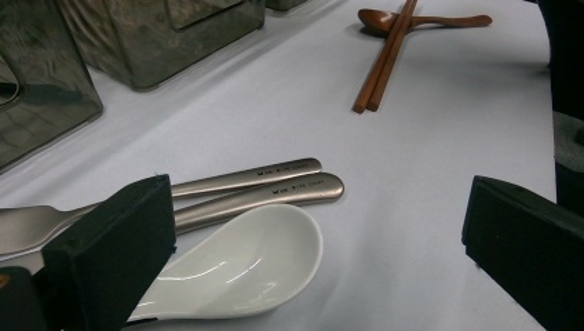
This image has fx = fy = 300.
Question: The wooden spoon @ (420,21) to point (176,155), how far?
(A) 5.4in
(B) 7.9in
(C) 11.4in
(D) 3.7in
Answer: (C)

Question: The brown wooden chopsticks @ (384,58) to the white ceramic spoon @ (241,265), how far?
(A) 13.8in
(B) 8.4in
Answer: (B)

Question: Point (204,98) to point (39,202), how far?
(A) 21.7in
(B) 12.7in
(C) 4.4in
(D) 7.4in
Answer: (C)

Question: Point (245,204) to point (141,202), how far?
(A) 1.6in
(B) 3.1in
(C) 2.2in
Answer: (B)

